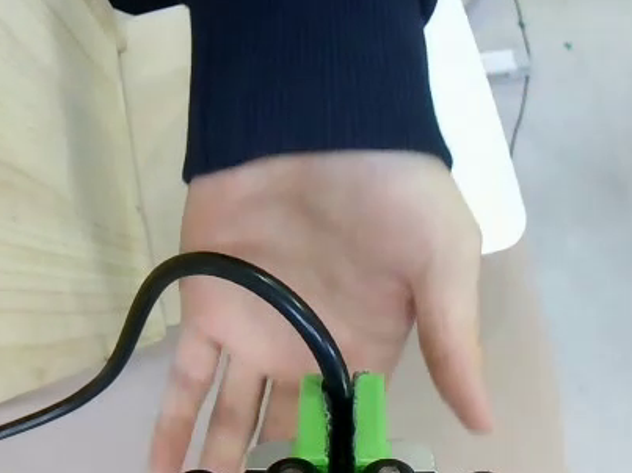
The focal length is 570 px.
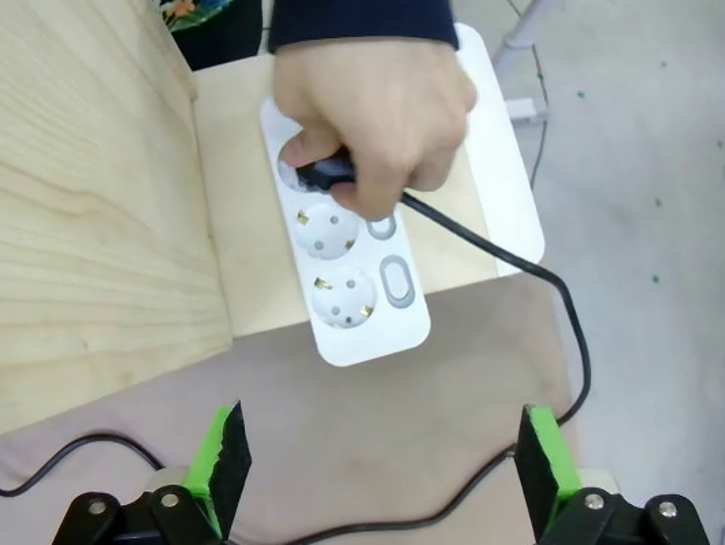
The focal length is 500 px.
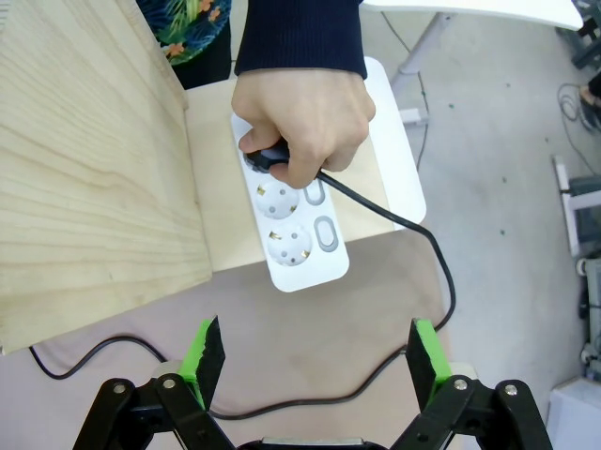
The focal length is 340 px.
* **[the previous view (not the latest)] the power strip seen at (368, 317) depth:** 29 centimeters.
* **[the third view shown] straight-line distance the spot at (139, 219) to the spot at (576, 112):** 227 centimeters.
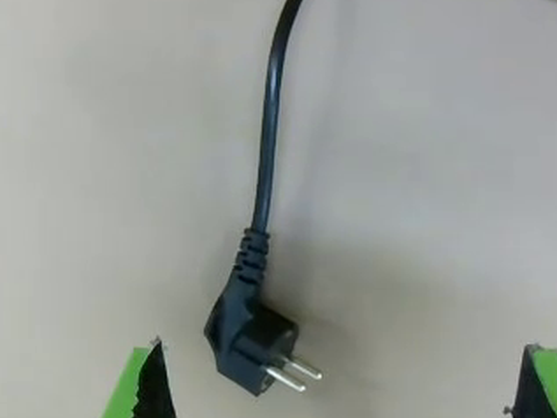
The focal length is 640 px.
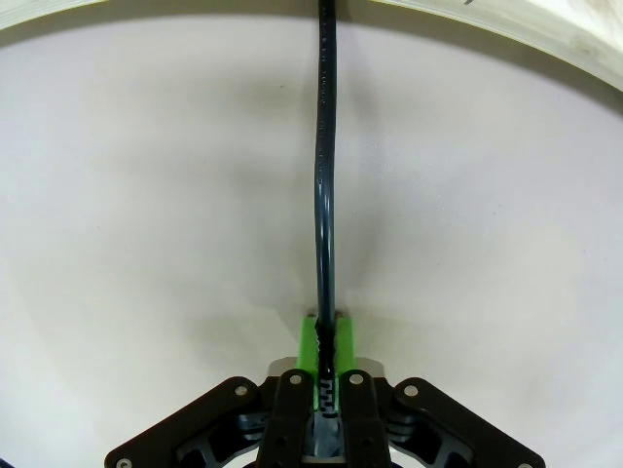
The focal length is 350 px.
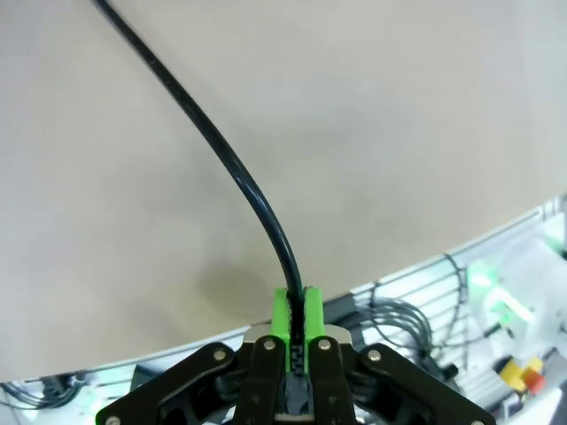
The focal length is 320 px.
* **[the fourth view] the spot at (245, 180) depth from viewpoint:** 29 centimeters.
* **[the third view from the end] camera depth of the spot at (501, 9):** 27 centimeters.
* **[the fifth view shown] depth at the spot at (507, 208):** 14 centimeters.
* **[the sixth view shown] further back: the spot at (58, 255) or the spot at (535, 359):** The spot at (535, 359).
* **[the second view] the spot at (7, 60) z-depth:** 9 centimeters.
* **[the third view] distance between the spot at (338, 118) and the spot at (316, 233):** 12 centimeters.
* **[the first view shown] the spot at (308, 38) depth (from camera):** 18 centimeters.
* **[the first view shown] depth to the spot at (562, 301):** 132 centimeters.
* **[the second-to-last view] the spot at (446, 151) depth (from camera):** 13 centimeters.
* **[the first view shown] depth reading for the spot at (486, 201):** 34 centimeters.
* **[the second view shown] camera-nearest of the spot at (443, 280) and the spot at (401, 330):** The spot at (401, 330).
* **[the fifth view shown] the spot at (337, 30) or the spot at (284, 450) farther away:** The spot at (337, 30).
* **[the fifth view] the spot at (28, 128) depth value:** 13 centimeters.
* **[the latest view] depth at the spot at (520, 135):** 22 centimeters.
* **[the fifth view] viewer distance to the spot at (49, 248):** 15 centimeters.
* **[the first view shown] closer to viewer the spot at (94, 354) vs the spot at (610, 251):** The spot at (94, 354).
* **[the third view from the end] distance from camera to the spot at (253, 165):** 29 centimeters.
